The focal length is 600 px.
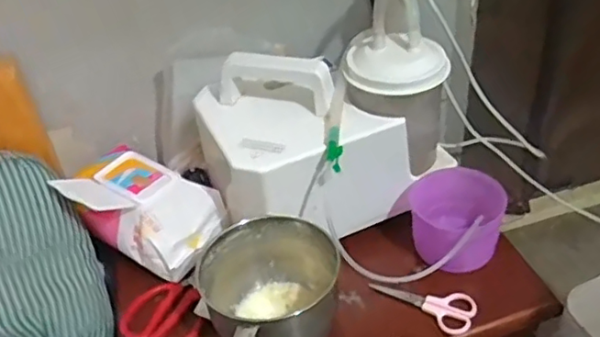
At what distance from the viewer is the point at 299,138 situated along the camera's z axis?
0.646m

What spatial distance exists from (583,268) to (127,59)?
0.944m

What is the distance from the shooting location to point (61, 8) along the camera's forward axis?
787mm

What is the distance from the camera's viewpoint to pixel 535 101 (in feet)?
3.715

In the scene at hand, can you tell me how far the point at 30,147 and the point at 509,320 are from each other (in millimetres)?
586

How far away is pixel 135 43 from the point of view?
81.1 cm

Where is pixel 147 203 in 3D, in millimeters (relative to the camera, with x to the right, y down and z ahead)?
(-173, 40, 688)

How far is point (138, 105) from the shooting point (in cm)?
82.1

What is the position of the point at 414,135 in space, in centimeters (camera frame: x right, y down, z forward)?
(13.6, -3.9, 70.5)

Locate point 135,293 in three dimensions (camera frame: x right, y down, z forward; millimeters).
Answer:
(-198, 150, 727)

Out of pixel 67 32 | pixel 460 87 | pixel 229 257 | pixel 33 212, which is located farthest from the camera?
pixel 460 87

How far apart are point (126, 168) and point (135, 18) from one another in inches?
8.21

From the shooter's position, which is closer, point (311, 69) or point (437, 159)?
point (311, 69)

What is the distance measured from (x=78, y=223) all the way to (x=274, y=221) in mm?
237

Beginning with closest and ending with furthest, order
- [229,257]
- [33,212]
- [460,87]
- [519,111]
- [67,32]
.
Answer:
1. [229,257]
2. [33,212]
3. [67,32]
4. [460,87]
5. [519,111]

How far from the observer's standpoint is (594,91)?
1294 mm

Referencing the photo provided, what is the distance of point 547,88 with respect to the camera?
1.135 metres

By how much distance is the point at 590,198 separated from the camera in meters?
1.234

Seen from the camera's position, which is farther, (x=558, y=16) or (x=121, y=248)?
(x=558, y=16)

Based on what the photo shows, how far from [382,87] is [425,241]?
0.180 meters

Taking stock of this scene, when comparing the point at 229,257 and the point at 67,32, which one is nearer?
the point at 229,257

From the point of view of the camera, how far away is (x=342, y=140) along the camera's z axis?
63.2 cm

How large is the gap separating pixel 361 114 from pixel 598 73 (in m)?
0.843
